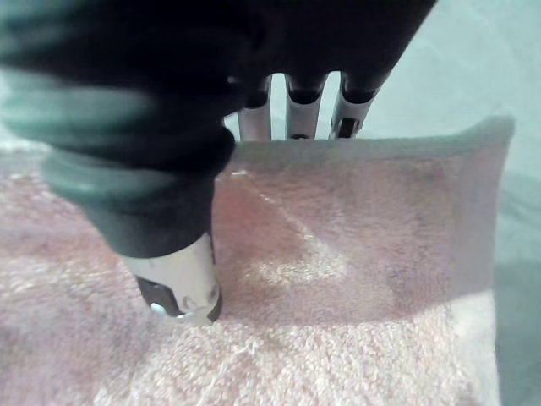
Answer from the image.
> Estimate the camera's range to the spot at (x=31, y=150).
13.2 cm
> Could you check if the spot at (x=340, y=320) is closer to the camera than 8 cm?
no
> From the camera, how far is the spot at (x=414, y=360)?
14.2 cm
